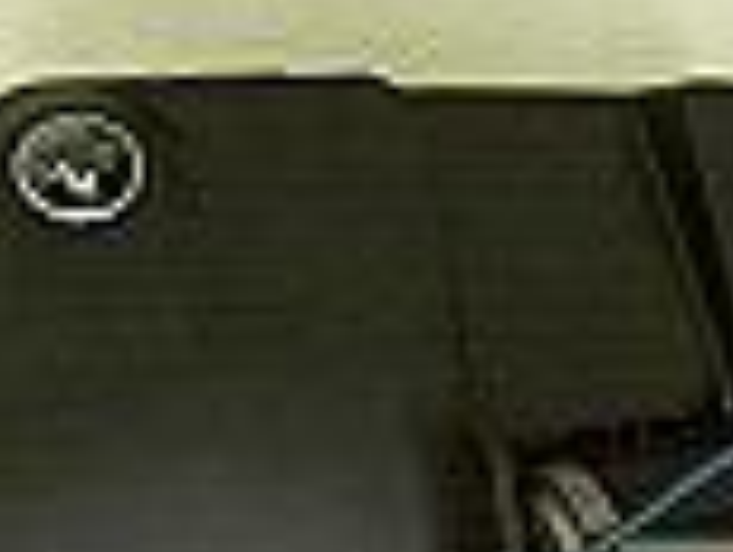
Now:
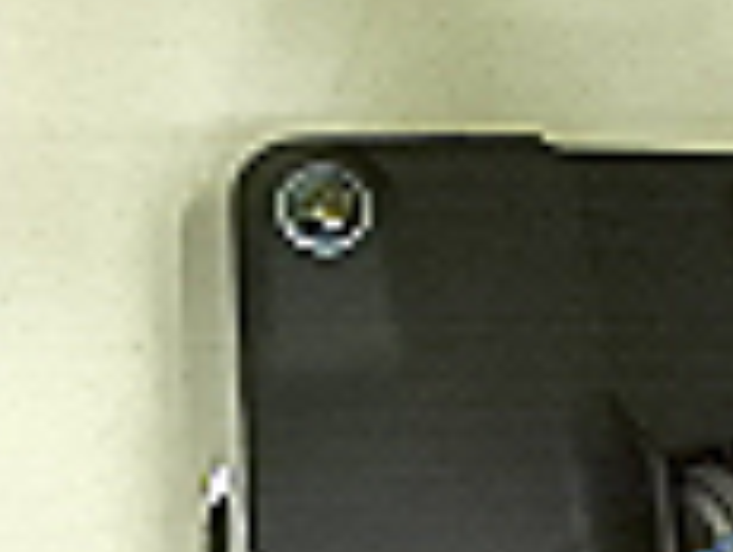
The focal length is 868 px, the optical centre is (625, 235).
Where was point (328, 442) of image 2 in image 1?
[82, 458]
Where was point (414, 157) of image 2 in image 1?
[209, 100]
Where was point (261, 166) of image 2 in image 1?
[1, 111]
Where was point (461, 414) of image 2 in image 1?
[260, 415]
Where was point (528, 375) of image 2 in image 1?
[348, 365]
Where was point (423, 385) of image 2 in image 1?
[211, 382]
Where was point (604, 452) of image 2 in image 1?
[442, 452]
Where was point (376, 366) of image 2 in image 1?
[148, 361]
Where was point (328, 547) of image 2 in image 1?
out of view
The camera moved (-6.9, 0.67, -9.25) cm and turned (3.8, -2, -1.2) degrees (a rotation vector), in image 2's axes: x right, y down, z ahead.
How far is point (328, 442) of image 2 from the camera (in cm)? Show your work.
In image 1: (82, 458)
Lens distortion: small
With the camera's turn undone = (82, 458) rotated by (-3.8, 2, 1.2) degrees = (108, 504)
Shift in x = 108 - 328 = -220 px
Pixels from centre = 108 - 625 = -517 px
Depth = (focal length * move right - pixels from centre * move ahead) / shift = (868 * (-6.9) - (-517) * (-9.25)) / (-220) = (-5989.2 - 4782.25) / (-220) = -10771.45 / (-220) = 49.0 cm
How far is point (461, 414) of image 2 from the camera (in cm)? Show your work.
In image 1: (260, 415)
Lens distortion: small
With the camera's turn undone = (260, 415) rotated by (-3.8, 2, 1.2) degrees = (285, 466)
Shift in x = 285 - 461 = -176 px
Pixels from centre = 285 - 625 = -340 px
Depth = (focal length * move right - pixels from centre * move ahead) / shift = (868 * (-6.9) - (-340) * (-9.25)) / (-176) = (-5989.2 - 3145) / (-176) = -9134.2 / (-176) = 51.9 cm
